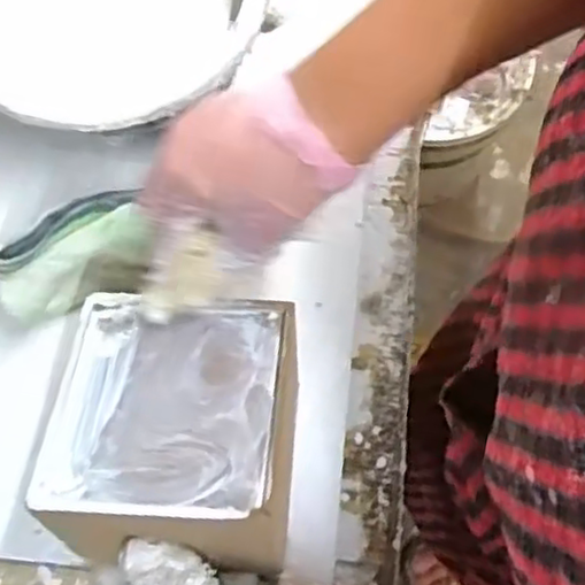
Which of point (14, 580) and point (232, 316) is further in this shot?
point (14, 580)

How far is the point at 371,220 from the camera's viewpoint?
0.538m

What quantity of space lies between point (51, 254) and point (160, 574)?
20.3cm

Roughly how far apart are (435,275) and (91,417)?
0.927m

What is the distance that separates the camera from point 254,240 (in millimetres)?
352

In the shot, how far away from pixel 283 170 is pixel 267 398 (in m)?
0.124

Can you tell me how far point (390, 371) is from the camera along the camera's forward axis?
50.7cm

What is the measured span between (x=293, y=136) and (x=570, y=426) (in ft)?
0.588

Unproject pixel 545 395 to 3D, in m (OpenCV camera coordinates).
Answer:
(0.070, 0.028, 0.209)

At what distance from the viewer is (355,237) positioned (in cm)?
52.9

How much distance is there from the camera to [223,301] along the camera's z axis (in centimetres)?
40.8

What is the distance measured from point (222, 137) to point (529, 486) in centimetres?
19.3

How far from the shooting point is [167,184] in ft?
1.106

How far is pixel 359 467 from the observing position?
0.492 metres

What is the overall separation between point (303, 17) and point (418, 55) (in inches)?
12.42

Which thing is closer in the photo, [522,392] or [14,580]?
[522,392]

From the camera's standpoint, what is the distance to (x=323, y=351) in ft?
1.672

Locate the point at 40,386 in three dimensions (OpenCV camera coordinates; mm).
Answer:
(-166, 60, 529)

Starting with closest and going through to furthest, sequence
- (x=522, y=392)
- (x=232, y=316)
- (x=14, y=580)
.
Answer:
(x=522, y=392) → (x=232, y=316) → (x=14, y=580)

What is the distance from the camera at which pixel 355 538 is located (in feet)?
1.561

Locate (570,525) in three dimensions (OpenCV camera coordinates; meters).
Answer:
(0.071, 0.058, 0.194)

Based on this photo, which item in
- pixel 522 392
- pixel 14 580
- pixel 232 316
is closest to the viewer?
pixel 522 392
